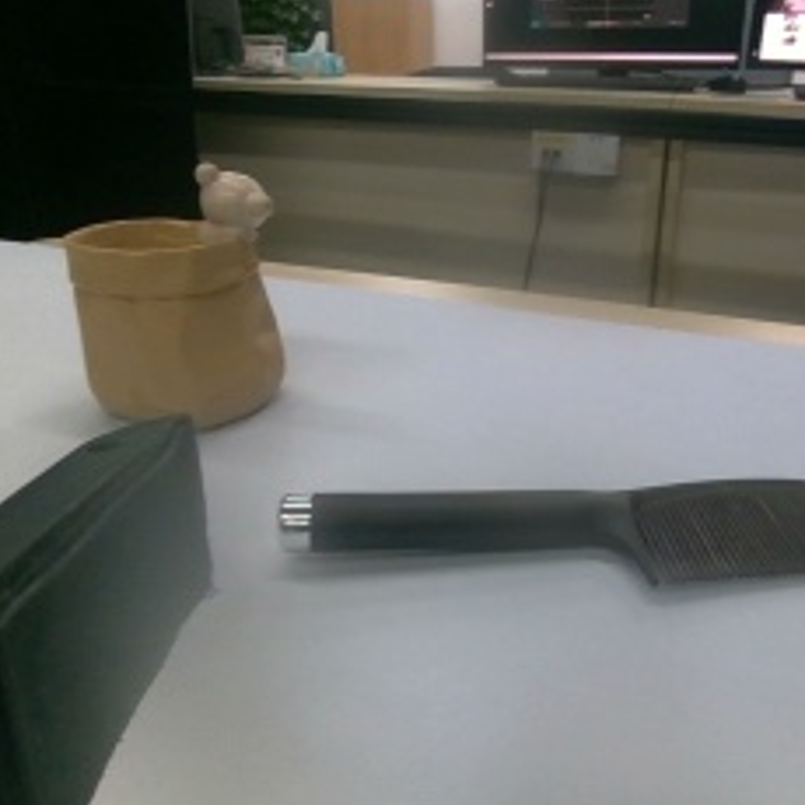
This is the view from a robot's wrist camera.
Operator: Does a rightward nudge carry the small tan pouch at [180, 337] toward the centre or away from the centre of the image?
Robot: toward the centre
Operator: Reading the picture upward from its lower edge, which comes last, the small tan pouch at [180, 337] or the black comb at [747, 526]?
Robot: the small tan pouch
Operator: With fake shallow focus locked on the nearest part of the scene, which of the black comb at [747, 526] or the socket at [565, 152] would look crisper?
Robot: the black comb
Operator: Would light from a torch held at the small tan pouch at [180, 337] have to travel left or right across the picture to reach the black comb at [747, 526]?
Robot: right
Operator: Moving the socket at [565, 152] and the small tan pouch at [180, 337] only sideways so that one eclipses the other as seen from the camera, which does the eclipsing, the socket at [565, 152] or the small tan pouch at [180, 337]?
Robot: the small tan pouch
Operator: If the arm reached for the image centre instead of the black comb at [747, 526], which way would it need to shift to reach the black comb at [747, 526], left or right?
Robot: right
